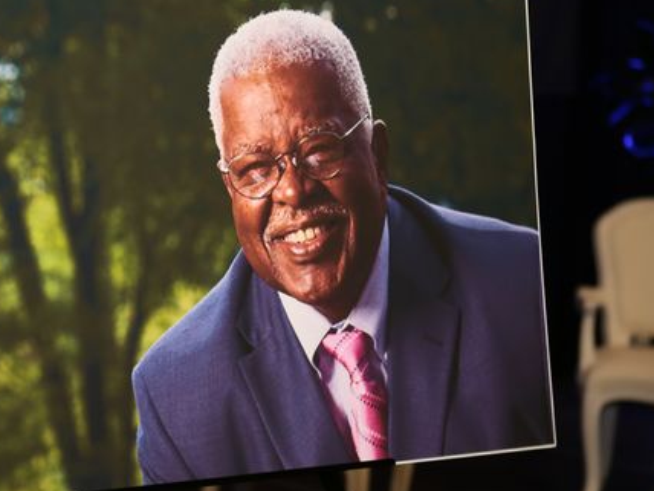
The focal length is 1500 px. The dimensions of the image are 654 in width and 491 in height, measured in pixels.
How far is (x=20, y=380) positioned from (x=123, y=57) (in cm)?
59

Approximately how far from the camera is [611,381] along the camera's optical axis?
4.58 m

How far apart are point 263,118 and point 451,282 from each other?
0.52 metres

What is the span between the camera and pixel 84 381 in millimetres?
2568

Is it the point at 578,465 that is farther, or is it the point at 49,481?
the point at 578,465

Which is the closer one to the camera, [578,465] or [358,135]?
[358,135]

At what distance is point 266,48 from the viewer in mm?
2727

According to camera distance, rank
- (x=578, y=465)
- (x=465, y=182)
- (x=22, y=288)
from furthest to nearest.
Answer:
1. (x=578, y=465)
2. (x=465, y=182)
3. (x=22, y=288)

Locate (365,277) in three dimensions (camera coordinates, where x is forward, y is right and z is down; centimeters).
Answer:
(279, 7, 6)

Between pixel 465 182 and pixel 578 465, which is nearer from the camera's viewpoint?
pixel 465 182

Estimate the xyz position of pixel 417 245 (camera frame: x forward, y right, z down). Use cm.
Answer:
(288, 17, 0)

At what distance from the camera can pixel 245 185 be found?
2672mm

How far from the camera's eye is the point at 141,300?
2.63 meters

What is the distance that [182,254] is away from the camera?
2.65 metres

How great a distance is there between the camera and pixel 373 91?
286 centimetres

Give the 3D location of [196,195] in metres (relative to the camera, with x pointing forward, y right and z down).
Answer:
(2.66, -0.23, -0.09)

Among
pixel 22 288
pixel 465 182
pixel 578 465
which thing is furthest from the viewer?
pixel 578 465

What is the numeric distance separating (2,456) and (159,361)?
0.33m

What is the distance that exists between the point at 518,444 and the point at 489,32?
2.74 feet

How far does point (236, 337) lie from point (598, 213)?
476 cm

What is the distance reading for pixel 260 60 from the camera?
107 inches

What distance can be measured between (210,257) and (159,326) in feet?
0.50

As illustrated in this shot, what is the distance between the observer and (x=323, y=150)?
2.71m
